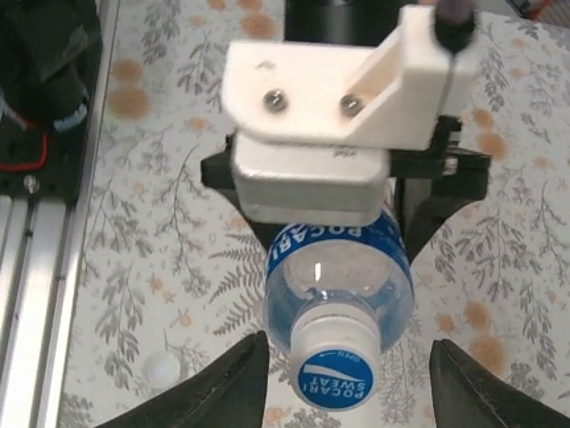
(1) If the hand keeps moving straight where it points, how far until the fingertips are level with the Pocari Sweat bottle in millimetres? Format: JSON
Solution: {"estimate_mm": 30}
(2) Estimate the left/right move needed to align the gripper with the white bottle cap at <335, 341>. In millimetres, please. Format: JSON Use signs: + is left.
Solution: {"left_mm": 4}
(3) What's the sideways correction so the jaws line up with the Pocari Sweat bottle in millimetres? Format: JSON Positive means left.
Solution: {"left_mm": 4}
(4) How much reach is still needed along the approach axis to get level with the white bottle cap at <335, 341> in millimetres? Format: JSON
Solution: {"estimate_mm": 12}
